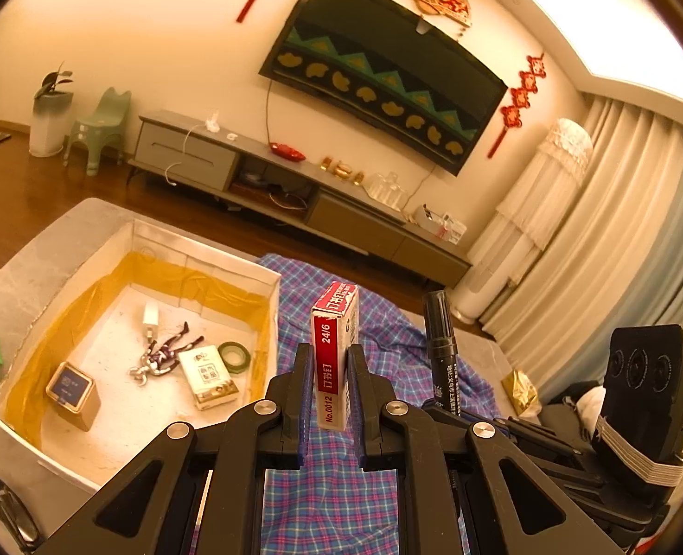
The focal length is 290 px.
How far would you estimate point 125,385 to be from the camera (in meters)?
0.246

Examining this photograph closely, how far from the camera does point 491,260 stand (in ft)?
6.019

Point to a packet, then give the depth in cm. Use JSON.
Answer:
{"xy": [207, 374], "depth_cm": 29.8}

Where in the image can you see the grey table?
[30, 258]

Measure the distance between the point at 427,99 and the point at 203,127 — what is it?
52.37 inches

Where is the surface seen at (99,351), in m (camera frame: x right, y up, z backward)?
(-0.298, -0.092, -0.252)

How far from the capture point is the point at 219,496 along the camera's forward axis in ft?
0.142

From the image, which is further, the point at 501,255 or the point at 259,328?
the point at 501,255

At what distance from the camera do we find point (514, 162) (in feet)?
6.024

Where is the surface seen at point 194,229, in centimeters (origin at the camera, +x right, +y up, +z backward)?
(-76.8, 25.5, -134.7)

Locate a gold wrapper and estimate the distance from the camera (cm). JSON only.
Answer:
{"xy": [522, 388], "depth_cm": 62.6}

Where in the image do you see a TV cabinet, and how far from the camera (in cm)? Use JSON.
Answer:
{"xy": [285, 189], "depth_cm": 173.3}

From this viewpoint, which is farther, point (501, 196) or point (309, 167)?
point (501, 196)

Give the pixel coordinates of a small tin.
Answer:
[72,388]

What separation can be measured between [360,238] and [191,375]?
143.7cm

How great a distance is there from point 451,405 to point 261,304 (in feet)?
1.026

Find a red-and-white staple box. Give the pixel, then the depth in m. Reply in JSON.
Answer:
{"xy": [335, 342], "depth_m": 0.115}

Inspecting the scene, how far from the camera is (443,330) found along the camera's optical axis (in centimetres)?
13.1

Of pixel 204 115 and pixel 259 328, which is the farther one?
pixel 204 115

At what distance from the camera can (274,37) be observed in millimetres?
1207

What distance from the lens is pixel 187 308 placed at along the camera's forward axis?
0.382m

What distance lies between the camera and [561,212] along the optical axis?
61.03 inches

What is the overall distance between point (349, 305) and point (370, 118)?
1685 millimetres
